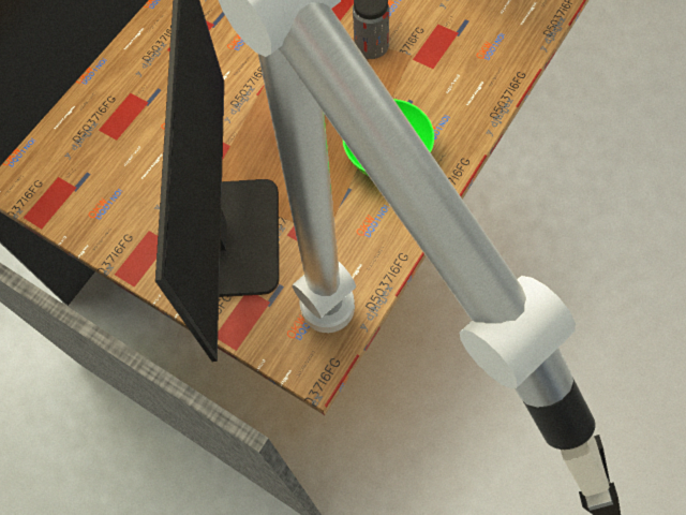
| the monitor seen at (202, 193) distance from lens | 109 centimeters |
| pixel (232, 288) distance to camera | 128 centimeters |
| distance between the jar seen at (371, 27) and the monitor seen at (202, 193) | 51 centimeters |
| distance camera to the jar seen at (371, 27) | 139 centimeters |
| farther target (pixel (176, 343), pixel (251, 192)) | pixel (176, 343) |
| pixel (466, 138) to pixel (199, 177) straight line | 54 centimeters |
